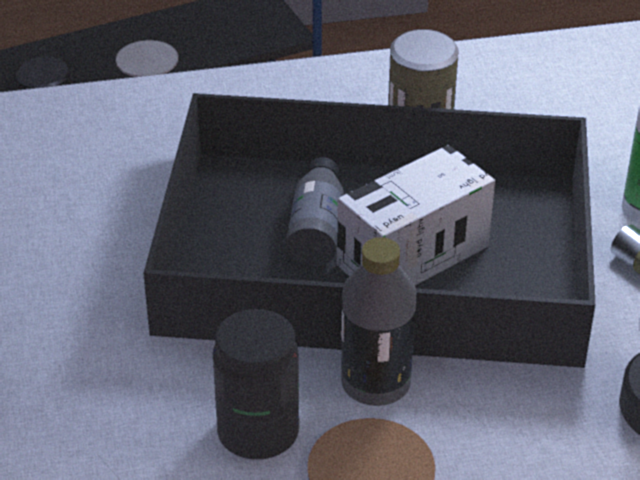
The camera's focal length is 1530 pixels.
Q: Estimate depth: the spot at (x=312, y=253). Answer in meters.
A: 1.40m
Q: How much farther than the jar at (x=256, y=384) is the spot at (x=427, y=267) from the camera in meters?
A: 0.21m
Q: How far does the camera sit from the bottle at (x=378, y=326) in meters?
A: 1.22m
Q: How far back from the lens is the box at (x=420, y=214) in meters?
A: 1.34m
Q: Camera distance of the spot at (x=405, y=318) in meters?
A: 1.23m
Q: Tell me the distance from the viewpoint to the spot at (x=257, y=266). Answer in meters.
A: 1.41m
